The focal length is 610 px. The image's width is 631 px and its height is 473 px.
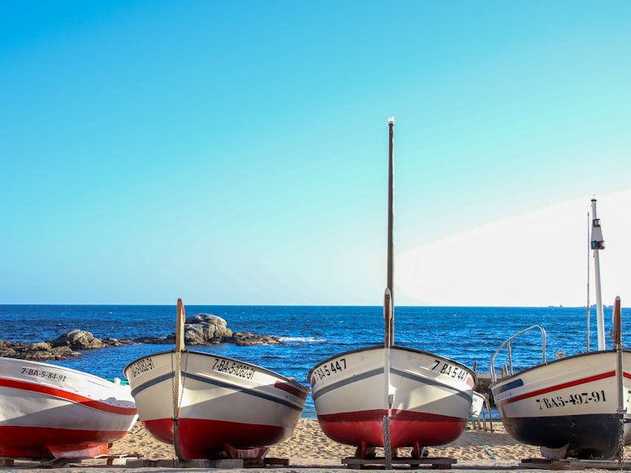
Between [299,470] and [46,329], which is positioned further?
[46,329]

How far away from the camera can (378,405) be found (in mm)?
7795

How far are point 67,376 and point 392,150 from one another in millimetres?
6435

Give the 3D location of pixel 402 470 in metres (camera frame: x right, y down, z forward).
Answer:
(1.12, 3.03, 7.79)

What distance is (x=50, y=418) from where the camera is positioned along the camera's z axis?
9.03 meters

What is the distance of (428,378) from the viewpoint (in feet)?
26.6

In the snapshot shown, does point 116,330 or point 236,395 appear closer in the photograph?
point 236,395

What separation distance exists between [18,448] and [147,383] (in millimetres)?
2272

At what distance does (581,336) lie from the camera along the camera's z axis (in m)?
63.9

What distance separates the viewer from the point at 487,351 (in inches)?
1859

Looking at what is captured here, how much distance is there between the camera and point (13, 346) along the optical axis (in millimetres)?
43078

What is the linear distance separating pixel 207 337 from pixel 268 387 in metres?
43.4

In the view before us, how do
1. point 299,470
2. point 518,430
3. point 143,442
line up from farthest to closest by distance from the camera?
point 143,442 > point 518,430 > point 299,470

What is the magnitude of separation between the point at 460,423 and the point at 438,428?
555 millimetres

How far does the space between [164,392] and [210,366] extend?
2.54 feet

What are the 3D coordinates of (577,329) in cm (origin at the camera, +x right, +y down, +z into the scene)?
(3380, 1194, 7706)

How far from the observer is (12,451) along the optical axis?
29.9ft

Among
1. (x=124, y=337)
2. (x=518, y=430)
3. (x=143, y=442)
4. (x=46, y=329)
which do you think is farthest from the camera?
(x=46, y=329)

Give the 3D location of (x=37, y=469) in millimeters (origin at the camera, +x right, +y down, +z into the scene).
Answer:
(-3775, 3164, 8355)

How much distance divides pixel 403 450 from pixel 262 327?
67445 millimetres

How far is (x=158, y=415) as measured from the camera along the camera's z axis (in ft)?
28.5

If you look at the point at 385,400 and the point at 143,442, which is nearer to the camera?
the point at 385,400

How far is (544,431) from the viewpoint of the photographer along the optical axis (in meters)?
8.55
